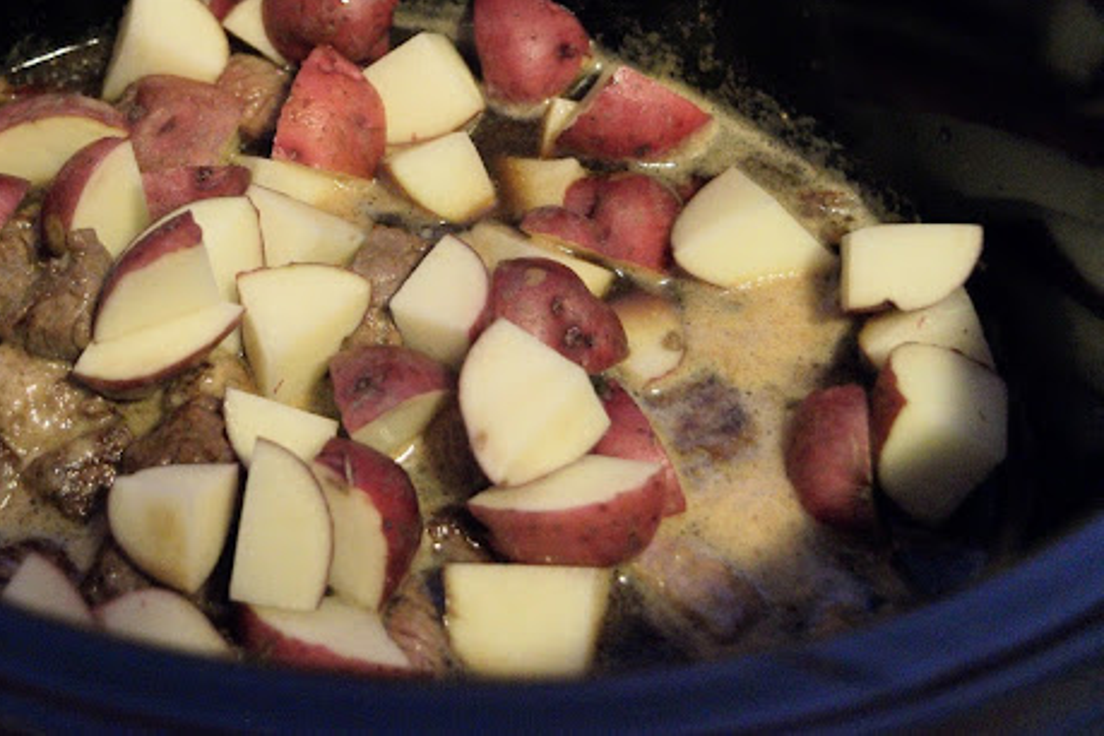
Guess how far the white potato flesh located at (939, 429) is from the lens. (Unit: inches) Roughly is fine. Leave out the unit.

18

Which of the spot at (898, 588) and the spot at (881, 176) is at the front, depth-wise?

spot at (898, 588)

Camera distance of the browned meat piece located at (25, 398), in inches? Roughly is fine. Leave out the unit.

19

